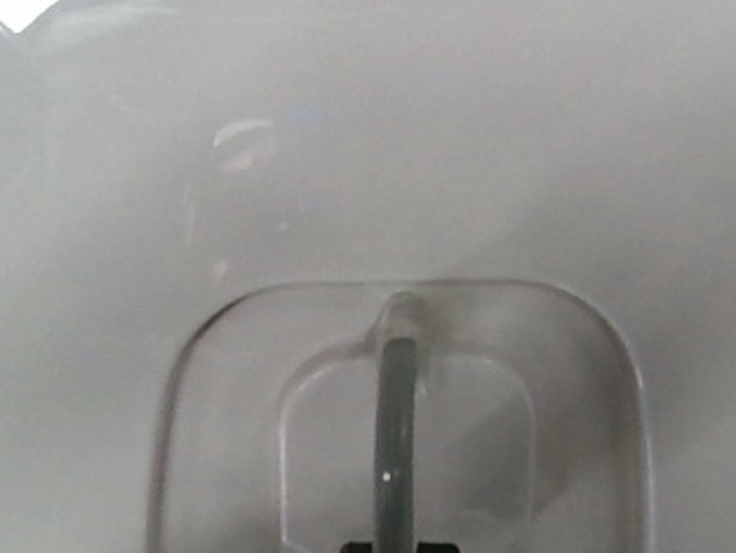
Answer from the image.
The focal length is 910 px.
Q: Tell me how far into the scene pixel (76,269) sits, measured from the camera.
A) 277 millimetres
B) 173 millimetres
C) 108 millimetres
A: B
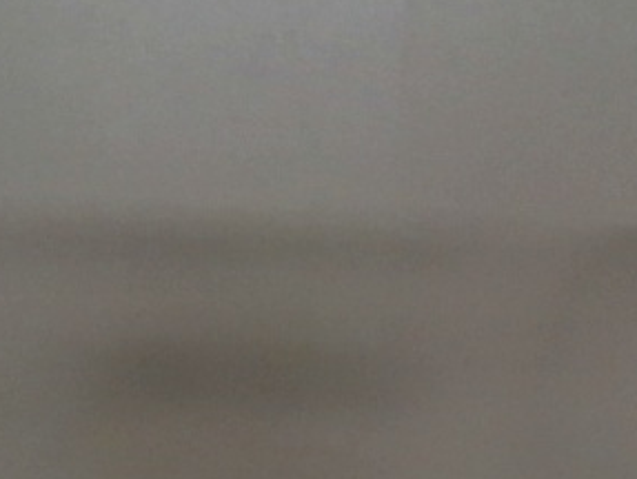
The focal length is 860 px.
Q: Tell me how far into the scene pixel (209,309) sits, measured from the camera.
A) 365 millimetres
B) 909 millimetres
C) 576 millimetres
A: C
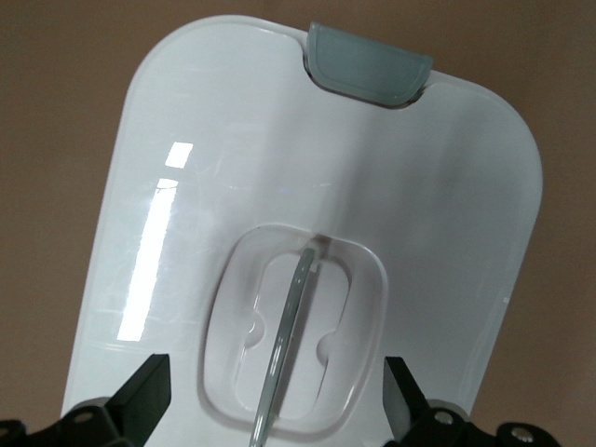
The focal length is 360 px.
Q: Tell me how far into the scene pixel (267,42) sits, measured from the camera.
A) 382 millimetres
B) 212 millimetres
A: B
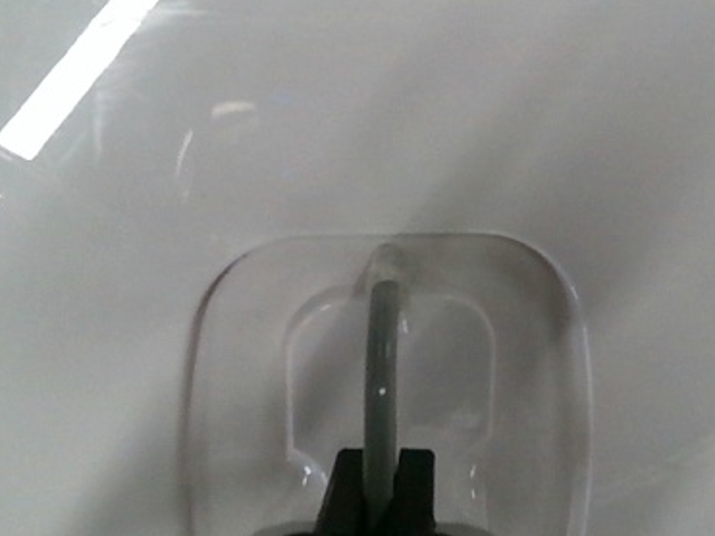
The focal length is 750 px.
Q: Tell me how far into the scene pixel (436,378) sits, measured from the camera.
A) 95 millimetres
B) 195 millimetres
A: B
